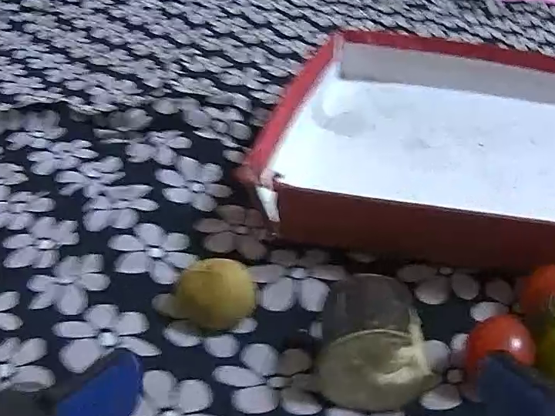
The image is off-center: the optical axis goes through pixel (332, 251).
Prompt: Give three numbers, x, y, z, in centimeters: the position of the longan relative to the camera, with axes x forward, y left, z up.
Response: [19.9, 3.3, -2.8]

